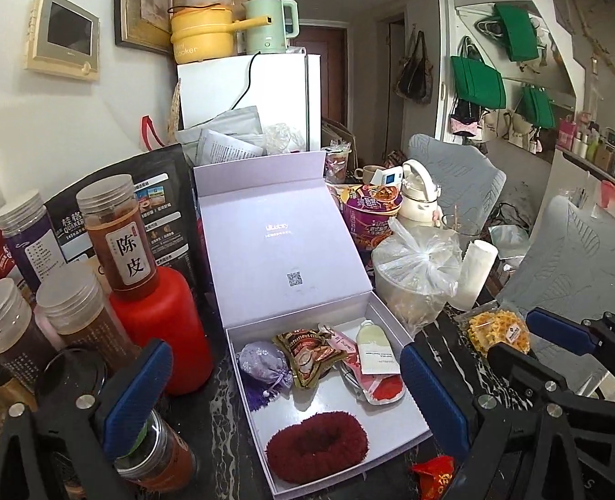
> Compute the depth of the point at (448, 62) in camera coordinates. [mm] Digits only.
1449
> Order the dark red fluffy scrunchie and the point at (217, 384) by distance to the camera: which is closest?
dark red fluffy scrunchie
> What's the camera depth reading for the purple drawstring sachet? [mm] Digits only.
319
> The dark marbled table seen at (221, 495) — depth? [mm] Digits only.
206
